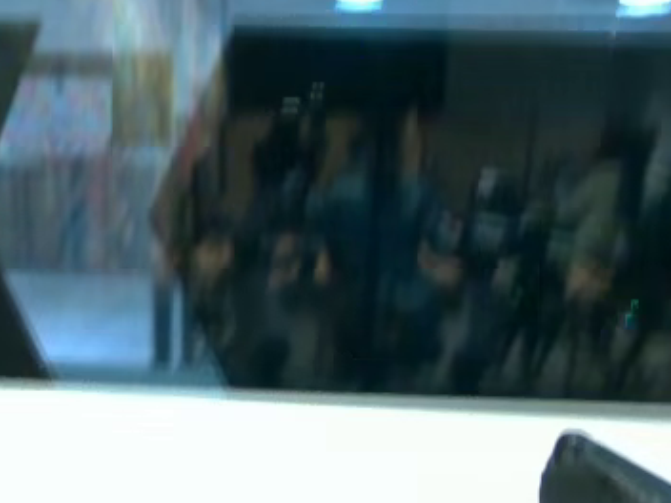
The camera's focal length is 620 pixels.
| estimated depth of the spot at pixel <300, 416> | 71.7 cm. |
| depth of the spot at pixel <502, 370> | 75.6 cm. |
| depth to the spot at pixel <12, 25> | 61.9 cm. |
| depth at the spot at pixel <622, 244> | 73.3 cm. |
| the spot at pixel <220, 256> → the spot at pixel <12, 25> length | 33.8 cm. |
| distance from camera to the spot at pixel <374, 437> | 71.9 cm. |
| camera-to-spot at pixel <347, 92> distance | 66.9 cm. |
